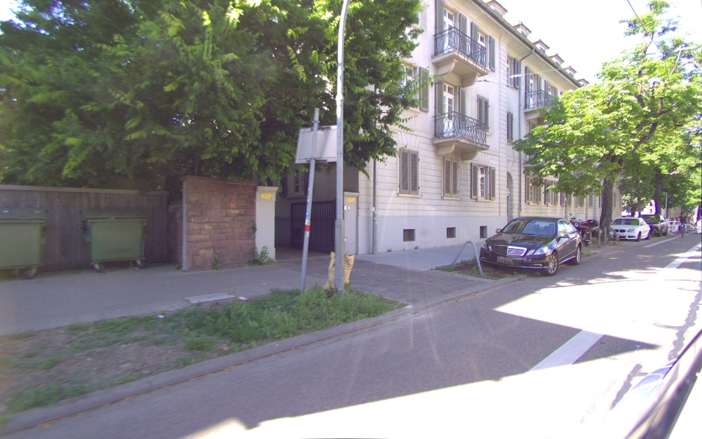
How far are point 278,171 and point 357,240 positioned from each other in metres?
4.14

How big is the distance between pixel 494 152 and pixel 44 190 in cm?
1830

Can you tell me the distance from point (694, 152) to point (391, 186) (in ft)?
99.7

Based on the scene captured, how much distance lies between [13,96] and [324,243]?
920cm

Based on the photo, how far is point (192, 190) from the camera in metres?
8.57

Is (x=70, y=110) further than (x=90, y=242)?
No

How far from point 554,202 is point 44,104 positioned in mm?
28092

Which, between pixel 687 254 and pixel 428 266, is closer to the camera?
pixel 428 266

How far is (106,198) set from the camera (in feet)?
30.6

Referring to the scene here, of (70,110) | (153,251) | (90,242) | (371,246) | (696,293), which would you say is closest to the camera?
(70,110)

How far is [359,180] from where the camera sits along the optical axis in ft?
40.3

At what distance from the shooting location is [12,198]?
26.6ft

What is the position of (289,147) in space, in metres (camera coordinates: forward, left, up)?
(8.31, 1.30, 1.50)

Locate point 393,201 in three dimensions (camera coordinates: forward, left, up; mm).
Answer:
(13453, -1749, 493)

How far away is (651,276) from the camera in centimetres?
898

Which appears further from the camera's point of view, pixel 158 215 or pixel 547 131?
pixel 547 131

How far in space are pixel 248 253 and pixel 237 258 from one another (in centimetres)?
32

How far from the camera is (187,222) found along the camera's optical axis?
337 inches

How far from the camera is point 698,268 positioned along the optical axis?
9.99 meters

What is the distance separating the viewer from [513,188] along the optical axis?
21.3 m

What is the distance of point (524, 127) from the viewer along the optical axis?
22.2 meters

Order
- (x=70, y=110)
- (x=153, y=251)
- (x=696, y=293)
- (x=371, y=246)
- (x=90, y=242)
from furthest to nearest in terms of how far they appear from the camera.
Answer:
1. (x=371, y=246)
2. (x=153, y=251)
3. (x=90, y=242)
4. (x=696, y=293)
5. (x=70, y=110)

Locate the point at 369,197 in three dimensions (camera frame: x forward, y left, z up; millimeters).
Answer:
(12560, -807, 599)
